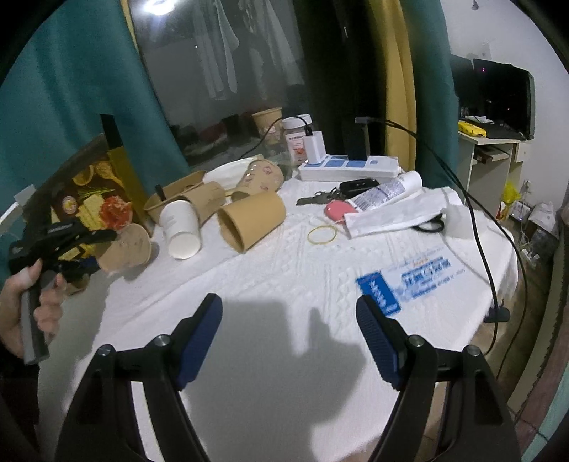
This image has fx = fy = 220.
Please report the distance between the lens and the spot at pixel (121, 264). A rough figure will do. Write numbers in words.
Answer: ten inches
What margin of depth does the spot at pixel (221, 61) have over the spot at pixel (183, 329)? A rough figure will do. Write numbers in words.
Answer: twenty-seven inches
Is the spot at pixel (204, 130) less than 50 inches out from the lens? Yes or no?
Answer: yes
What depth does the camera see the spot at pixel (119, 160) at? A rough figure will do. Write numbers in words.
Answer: fourteen inches
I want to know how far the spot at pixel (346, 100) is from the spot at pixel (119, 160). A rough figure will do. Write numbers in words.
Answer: thirty-seven inches
